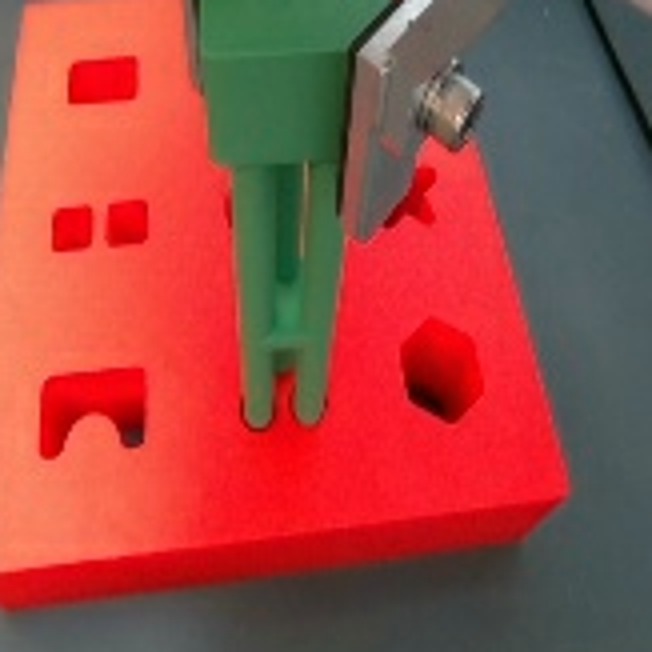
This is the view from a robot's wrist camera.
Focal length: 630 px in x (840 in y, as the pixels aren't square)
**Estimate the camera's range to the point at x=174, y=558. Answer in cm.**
It's about 23.4cm away.

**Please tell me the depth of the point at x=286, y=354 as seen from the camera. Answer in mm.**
240mm, roughly.

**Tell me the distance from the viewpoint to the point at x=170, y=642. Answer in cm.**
The depth is 25.9cm.

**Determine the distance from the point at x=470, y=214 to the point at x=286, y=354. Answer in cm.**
The distance is about 11.0cm.

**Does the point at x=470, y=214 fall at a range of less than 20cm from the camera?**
No.

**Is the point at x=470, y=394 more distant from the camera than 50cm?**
No.

